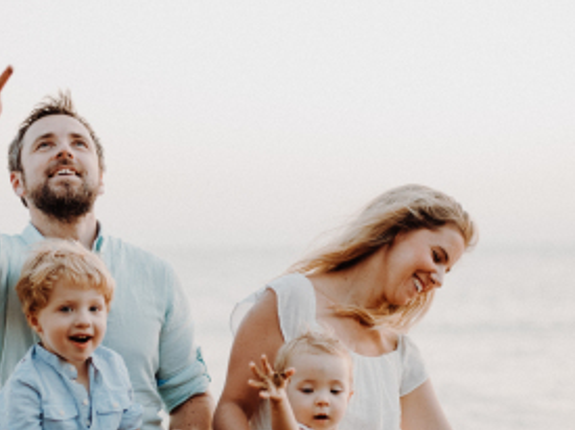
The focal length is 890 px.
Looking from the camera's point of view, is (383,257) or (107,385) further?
(383,257)

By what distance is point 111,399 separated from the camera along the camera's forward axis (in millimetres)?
3215

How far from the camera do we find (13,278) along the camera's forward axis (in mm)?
3555

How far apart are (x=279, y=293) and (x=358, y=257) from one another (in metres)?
0.42

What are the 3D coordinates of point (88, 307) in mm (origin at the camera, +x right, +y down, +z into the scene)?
(-724, 341, 3171)

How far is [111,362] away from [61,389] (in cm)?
26

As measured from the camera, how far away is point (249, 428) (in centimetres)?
344

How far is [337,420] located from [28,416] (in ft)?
3.68

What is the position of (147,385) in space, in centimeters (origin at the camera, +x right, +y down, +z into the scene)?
(-61, 74, 378)

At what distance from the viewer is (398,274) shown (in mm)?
3762

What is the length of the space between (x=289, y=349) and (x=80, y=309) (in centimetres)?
78

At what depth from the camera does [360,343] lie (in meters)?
3.74

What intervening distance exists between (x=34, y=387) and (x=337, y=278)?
4.67 feet

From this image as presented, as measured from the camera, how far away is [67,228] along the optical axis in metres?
3.74

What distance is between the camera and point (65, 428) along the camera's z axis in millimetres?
3125

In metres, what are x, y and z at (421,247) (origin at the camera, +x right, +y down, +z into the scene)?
(0.55, 0.14, 3.75)

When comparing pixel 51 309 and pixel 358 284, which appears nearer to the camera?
pixel 51 309

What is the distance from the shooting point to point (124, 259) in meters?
3.88

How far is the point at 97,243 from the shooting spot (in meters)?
3.83

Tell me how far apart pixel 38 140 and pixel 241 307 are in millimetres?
1141
